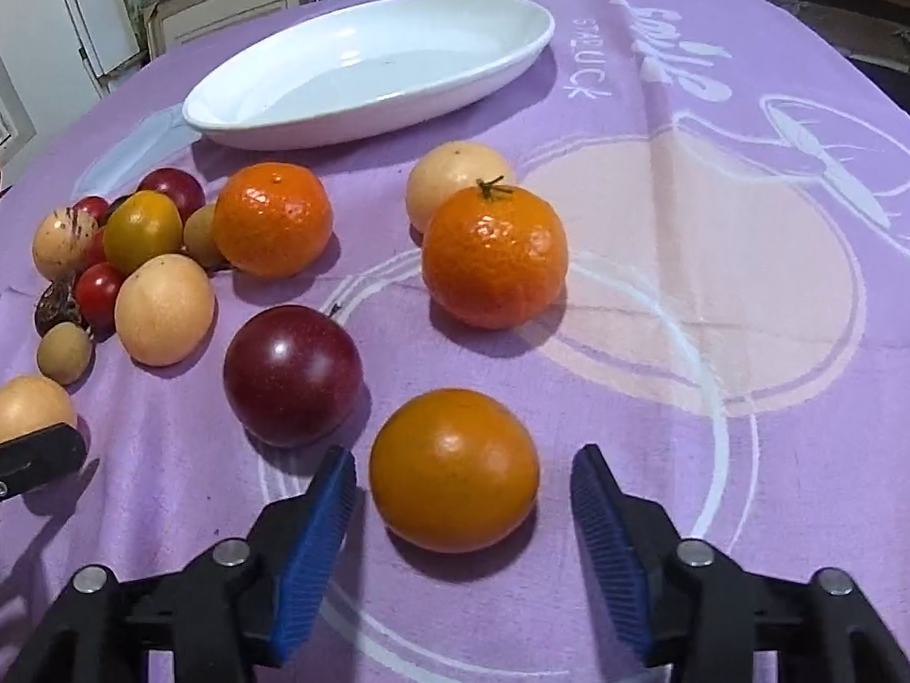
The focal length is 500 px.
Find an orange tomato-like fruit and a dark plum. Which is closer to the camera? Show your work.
Orange tomato-like fruit: pixel (455, 467), depth ≈ 10.1 cm
Dark plum: pixel (292, 374), depth ≈ 12.3 cm
Comparison: 10.1 < 12.3
Answer: orange tomato-like fruit
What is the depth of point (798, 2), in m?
0.850
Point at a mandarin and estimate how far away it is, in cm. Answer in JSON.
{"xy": [493, 255], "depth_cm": 13.9}
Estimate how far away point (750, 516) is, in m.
0.110
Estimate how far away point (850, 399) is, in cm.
12.5
